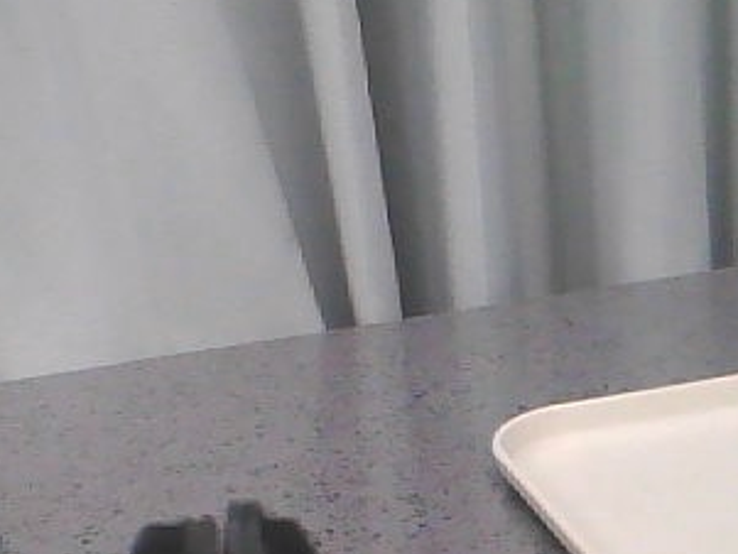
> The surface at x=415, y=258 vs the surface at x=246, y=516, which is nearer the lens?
the surface at x=246, y=516
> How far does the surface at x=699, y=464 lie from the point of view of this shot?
approx. 0.420 metres
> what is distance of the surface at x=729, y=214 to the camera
approx. 0.720 metres
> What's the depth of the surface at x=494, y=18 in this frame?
approx. 0.654 metres
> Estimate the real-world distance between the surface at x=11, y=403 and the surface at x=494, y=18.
approx. 0.321 metres
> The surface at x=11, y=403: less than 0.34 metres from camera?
no
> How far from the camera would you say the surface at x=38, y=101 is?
approx. 0.596 metres
